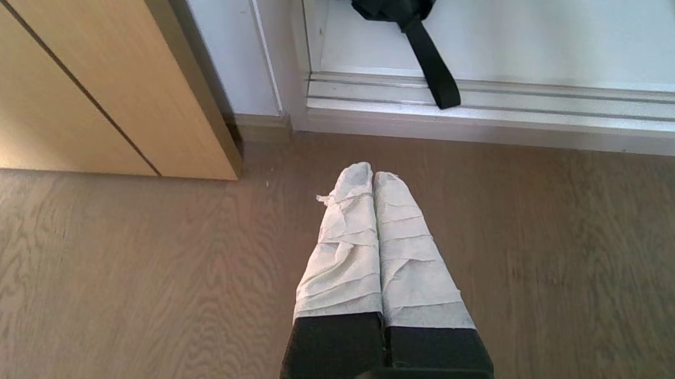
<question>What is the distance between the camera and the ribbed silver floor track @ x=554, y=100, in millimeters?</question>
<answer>approximately 803 millimeters</answer>
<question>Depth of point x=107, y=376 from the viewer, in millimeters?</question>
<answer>approximately 651 millimeters</answer>
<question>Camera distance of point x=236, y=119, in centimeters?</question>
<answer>approximately 80.5 centimeters</answer>
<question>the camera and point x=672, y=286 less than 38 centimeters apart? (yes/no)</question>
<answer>no</answer>
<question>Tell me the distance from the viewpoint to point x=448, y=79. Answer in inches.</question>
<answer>approximately 31.6 inches</answer>
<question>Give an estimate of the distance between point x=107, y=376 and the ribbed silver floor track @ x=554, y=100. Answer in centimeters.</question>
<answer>approximately 96.2 centimeters</answer>
